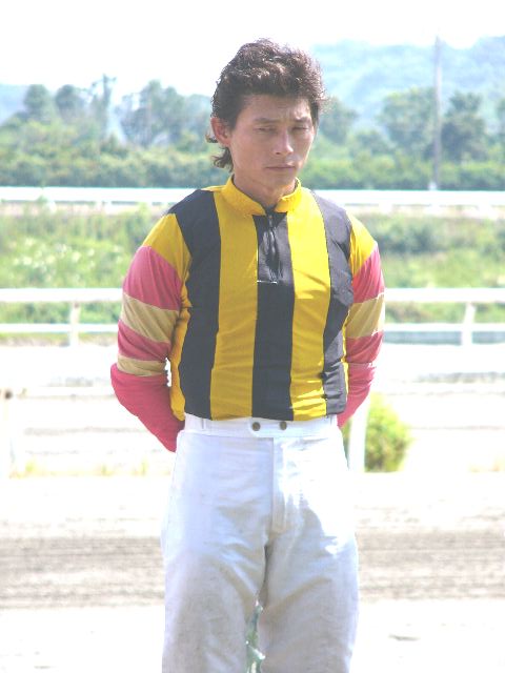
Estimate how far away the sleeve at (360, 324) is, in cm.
768.0
